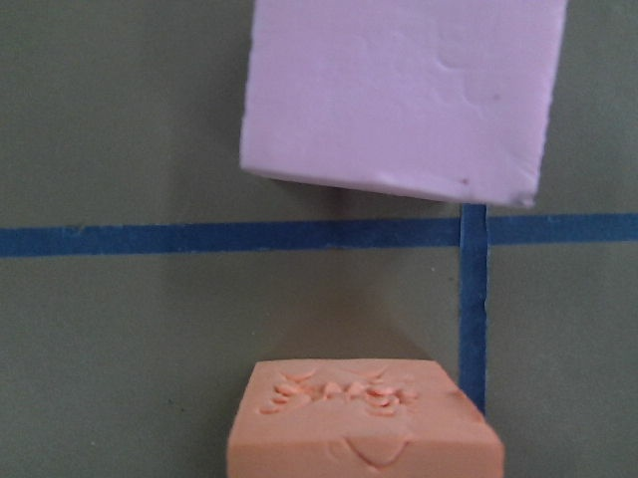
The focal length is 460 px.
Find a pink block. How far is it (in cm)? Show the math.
Pixel: (420, 99)
Edges: (249, 73), (549, 105)
Apparent size = √((549 - 249)² + (105 - 73)²) = 302 px
Physical size ≈ 6.1 cm
Distance = focal length × physical size / apparent size = 460 × 6.1 / 302 = 9.3 cm
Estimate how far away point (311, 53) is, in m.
0.092
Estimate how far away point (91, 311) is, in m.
0.156
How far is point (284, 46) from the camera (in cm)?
9.2
